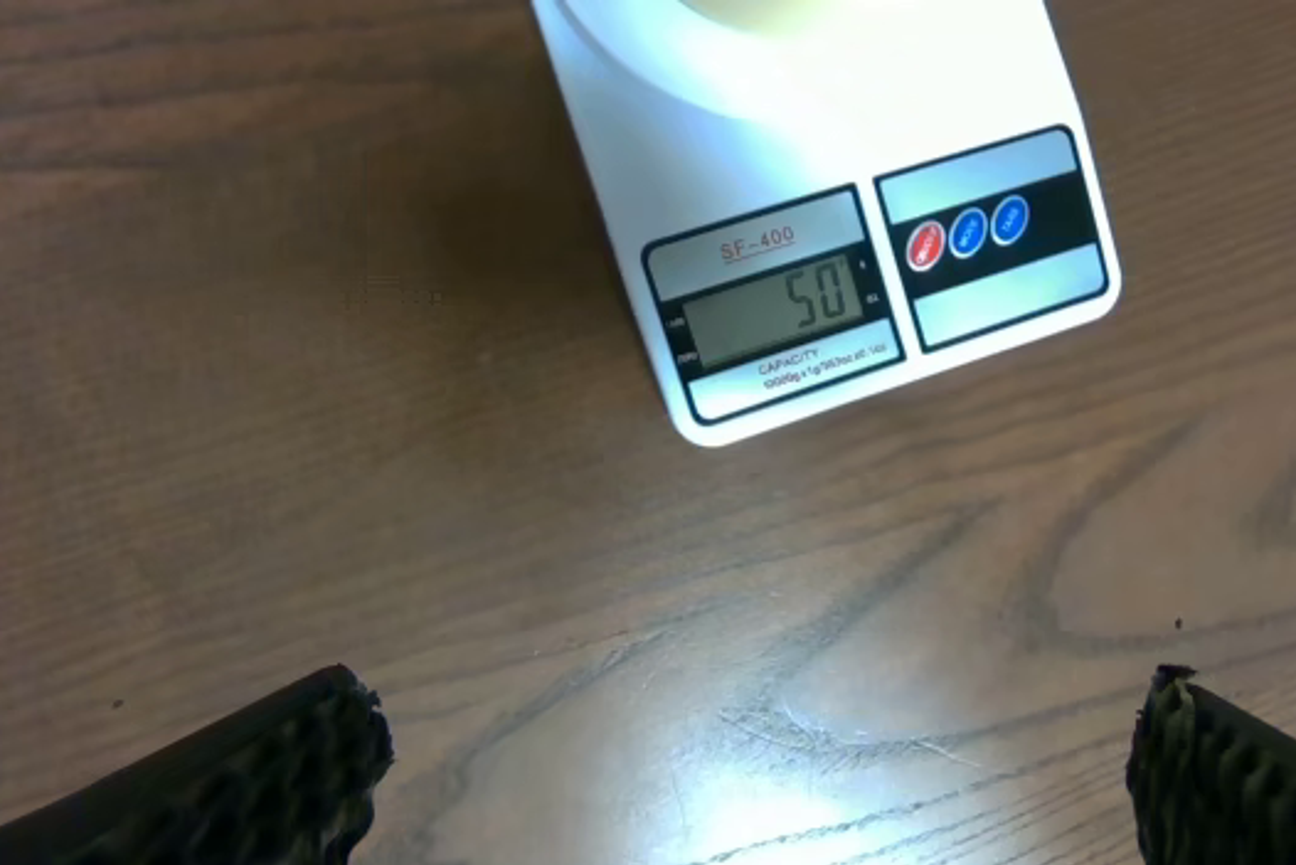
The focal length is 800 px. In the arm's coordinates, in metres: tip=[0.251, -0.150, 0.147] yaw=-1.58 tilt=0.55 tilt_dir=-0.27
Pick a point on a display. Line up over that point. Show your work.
Display: at (797, 304)
Where the gripper would land: (684, 588)
Error right in the picture ≈ 0.031 m
Error up in the picture ≈ 0.086 m
Picture right, in the arm's axes = (cos(yaw), sin(yaw)) = (cos(-1.58), sin(-1.58)) = (-0.009, -1.000)
Picture up, in the arm's axes = (-sin(yaw), cos(yaw)) = (1.000, -0.009)
Move = error right · picture right + error up · picture up = 0.031 · (-0.009, -1.000) + 0.086 · (1.000, -0.009) = (0.086, -0.032) m
New position = tip + move = (0.251, -0.150) + (0.086, -0.032) = (0.337, -0.182) m
Distance to move = √(0.086² + (-0.032)²) = 0.092 m
Already lined up (within 0.02 m)? 0.092 ≥ 0.02, so no
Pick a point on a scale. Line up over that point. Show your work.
Scale: at (836, 146)
Where the gripper would land: (684, 588)
Error right in the picture ≈ 0.041 m
Error up in the picture ≈ 0.132 m
Picture right, in the arm's axes = (cos(yaw), sin(yaw)) = (cos(-1.58), sin(-1.58)) = (-0.009, -1.000)
Picture up, in the arm's axes = (-sin(yaw), cos(yaw)) = (1.000, -0.009)
Move = error right · picture right + error up · picture up = 0.041 · (-0.009, -1.000) + 0.132 · (1.000, -0.009) = (0.132, -0.042) m
New position = tip + move = (0.251, -0.150) + (0.132, -0.042) = (0.383, -0.192) m
Distance to move = √(0.132² + (-0.042)²) = 0.139 m
Already lined up (within 0.02 m)? 0.139 ≥ 0.02, so no
